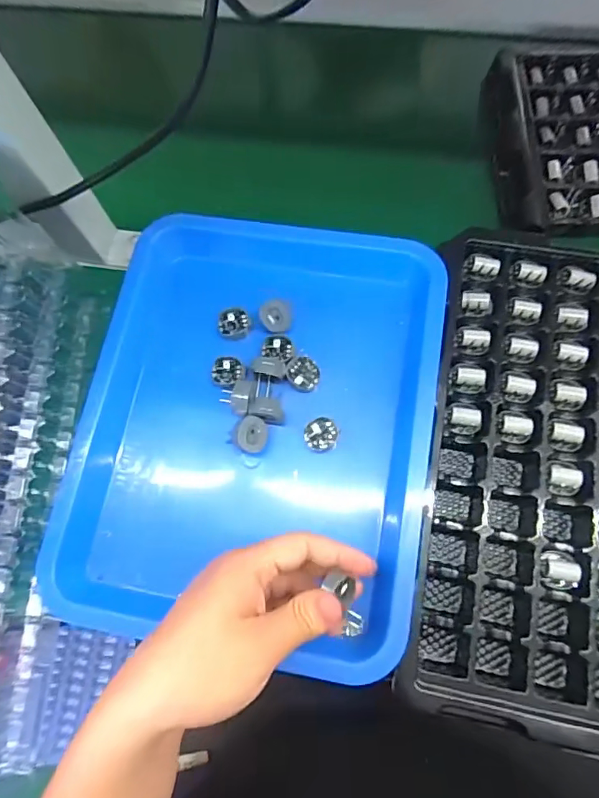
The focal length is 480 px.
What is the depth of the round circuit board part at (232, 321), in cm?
40.7
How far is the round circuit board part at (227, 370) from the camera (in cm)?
39.5
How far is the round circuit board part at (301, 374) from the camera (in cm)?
39.1
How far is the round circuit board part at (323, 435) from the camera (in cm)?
38.0
